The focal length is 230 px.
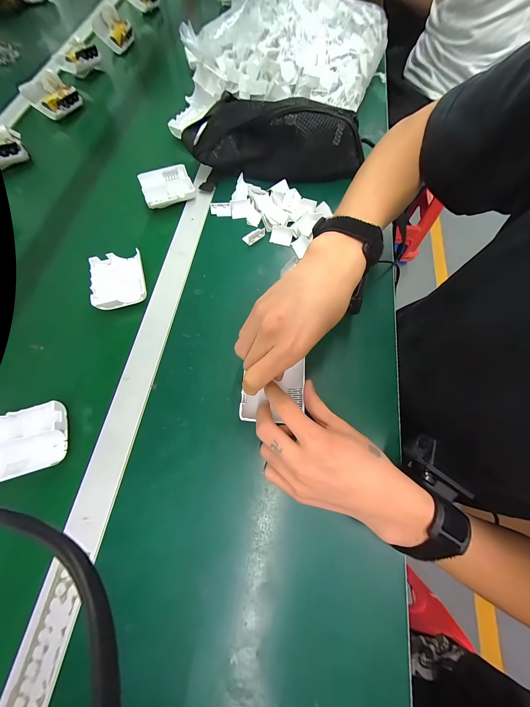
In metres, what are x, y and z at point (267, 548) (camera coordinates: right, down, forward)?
(0.002, 0.195, 0.234)

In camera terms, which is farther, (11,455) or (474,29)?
(474,29)

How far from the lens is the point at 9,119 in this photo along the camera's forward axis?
0.424 metres

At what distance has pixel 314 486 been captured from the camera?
0.647 feet

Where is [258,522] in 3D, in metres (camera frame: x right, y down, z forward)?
(-0.007, 0.174, 0.241)

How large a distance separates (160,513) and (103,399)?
17.5 centimetres

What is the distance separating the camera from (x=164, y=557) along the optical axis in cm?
23.1

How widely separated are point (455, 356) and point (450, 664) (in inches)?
17.51

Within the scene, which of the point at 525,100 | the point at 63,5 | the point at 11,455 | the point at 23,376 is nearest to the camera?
the point at 525,100

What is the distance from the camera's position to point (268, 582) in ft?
0.737

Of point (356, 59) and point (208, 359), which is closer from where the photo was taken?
point (208, 359)

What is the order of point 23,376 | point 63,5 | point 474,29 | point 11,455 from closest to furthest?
point 11,455 → point 23,376 → point 474,29 → point 63,5

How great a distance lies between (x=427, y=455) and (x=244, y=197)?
1.445ft

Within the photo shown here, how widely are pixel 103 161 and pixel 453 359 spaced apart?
0.788 meters

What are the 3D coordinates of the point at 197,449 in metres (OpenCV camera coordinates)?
(-0.077, 0.109, 0.267)

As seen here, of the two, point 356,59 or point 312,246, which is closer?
point 312,246

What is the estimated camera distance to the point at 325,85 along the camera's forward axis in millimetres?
391

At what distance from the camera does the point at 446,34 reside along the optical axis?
0.588 metres

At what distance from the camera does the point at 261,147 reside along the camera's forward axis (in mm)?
361

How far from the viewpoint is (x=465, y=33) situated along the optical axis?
1.828ft

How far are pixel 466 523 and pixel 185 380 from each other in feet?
1.005

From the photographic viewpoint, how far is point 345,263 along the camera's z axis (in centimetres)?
20.7

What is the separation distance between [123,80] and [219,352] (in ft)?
2.603
